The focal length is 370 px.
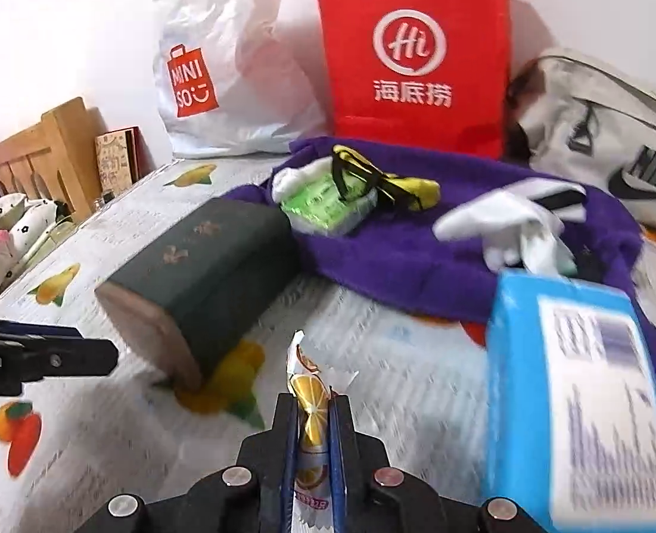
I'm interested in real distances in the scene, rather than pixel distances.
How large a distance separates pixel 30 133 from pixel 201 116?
830 mm

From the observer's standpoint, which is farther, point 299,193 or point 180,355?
point 299,193

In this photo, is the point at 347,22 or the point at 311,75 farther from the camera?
the point at 311,75

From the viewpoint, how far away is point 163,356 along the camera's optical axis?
0.197 meters

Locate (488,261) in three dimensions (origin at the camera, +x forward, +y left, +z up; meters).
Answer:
(0.264, -0.124, 0.006)

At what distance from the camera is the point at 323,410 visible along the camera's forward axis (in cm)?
10.6

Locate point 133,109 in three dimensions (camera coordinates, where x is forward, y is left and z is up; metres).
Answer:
(0.741, 0.460, 0.396)

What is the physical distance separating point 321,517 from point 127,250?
13.44 inches

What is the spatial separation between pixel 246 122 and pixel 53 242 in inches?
33.42

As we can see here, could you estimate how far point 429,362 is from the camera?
0.215m

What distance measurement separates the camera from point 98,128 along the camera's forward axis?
805 millimetres

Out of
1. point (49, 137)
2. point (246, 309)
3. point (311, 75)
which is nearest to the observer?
point (246, 309)

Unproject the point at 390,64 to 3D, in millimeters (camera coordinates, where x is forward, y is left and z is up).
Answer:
(396, -77, 248)

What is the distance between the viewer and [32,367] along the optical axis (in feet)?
0.347

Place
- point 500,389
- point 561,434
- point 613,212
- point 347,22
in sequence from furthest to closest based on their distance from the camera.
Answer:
point 347,22, point 613,212, point 500,389, point 561,434

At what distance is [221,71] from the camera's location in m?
0.400

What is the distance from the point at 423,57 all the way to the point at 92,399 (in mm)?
468

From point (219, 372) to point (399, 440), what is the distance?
119mm

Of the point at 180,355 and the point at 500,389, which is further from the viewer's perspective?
the point at 180,355

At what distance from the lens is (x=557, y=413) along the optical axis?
0.117 metres

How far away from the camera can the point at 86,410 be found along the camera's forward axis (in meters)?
0.194

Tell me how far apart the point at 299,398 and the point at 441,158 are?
34.5 cm

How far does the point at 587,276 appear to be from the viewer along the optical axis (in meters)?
0.243
